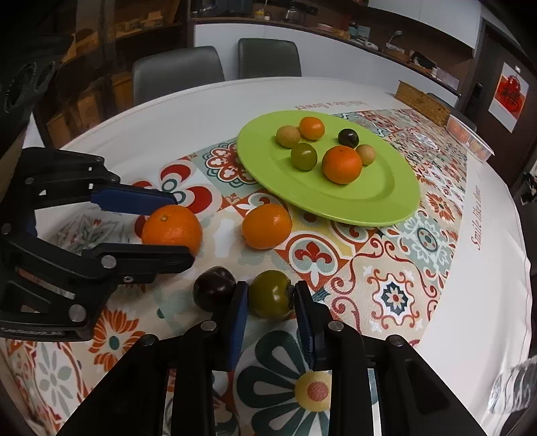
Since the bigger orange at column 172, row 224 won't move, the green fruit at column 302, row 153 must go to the left in the image to meet it.
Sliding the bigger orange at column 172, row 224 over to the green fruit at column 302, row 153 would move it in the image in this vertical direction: up.
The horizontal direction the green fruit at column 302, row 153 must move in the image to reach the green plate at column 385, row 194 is right.
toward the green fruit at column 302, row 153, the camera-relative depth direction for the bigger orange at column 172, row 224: farther
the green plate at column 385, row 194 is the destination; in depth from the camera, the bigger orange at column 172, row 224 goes farther
